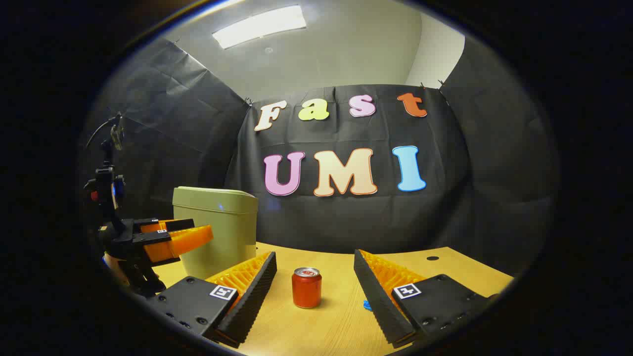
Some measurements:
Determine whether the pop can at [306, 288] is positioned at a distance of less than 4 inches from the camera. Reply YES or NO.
NO
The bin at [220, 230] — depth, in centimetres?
Depth: 27.3 centimetres.
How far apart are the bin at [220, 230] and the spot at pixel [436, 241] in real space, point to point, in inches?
Approximately 38.8 inches.
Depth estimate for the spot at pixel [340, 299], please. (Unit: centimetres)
I'd estimate 32.1 centimetres.
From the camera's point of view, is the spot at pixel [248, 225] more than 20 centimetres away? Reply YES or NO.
YES
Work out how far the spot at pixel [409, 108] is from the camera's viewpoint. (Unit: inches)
Estimated at 34.3 inches.
